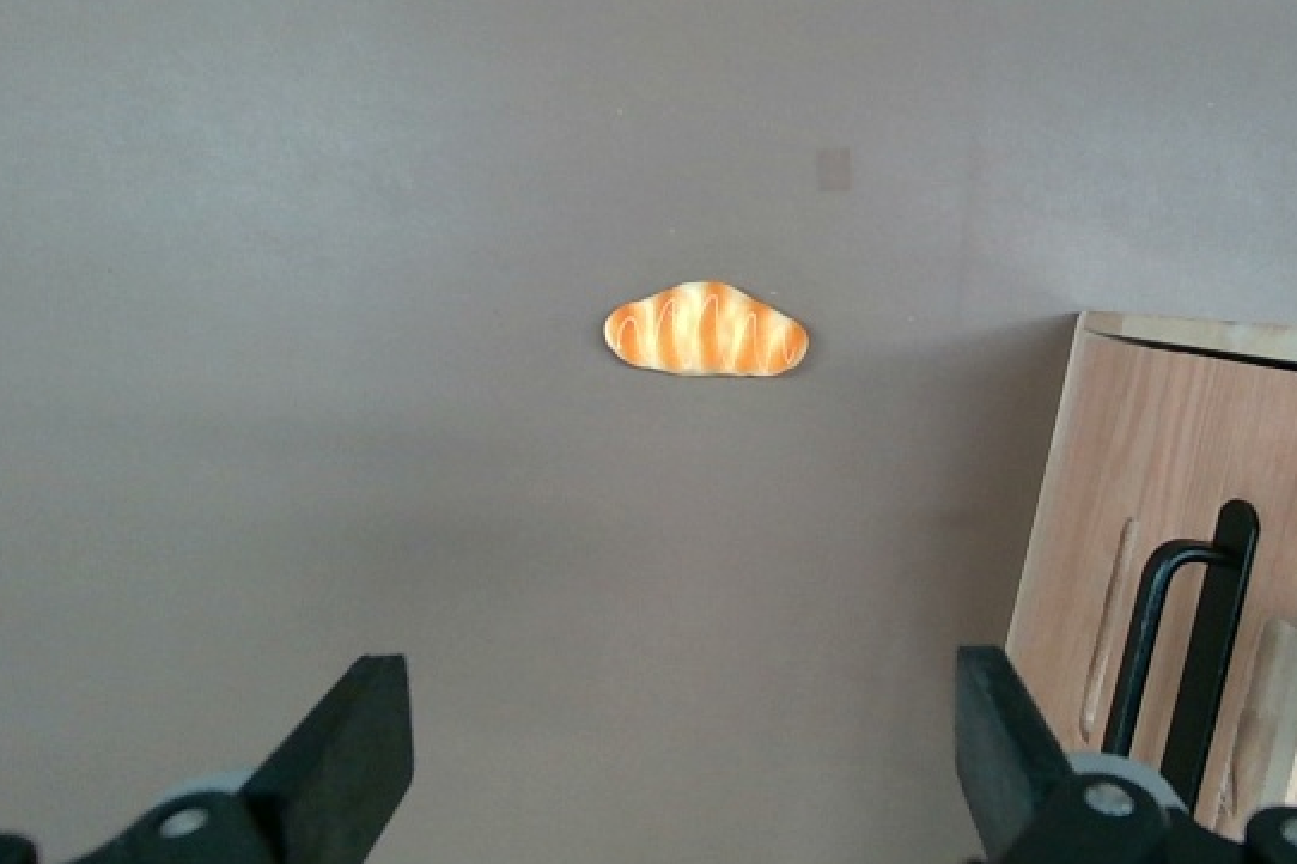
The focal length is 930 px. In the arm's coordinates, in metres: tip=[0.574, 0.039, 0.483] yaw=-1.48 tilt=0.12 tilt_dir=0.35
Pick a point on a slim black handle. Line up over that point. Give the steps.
Slim black handle: pixel (1212, 652)
Spot straight below the gripper: (746, 367)
Offset right in the image ≈ 0.198 m
Offset up in the image ≈ -0.096 m
Image right, in the arm's axes = (cos(yaw), sin(yaw)) = (cos(-1.48), sin(-1.48)) = (0.091, -0.996)
Image up, in the arm's axes = (-sin(yaw), cos(yaw)) = (0.996, 0.091)
Move = offset right × image right + offset up × image up = 0.198 × (0.091, -0.996) + (-0.096) × (0.996, 0.091) = (-0.078, -0.206) m
New position = tip + move = (0.574, 0.039) + (-0.078, -0.206) = (0.496, -0.167) m
Length of the move = √((-0.078)² + (-0.206)²) = 0.220 m
Lined up before the move (within 0.02 m)? 0.220 ≥ 0.02, so no
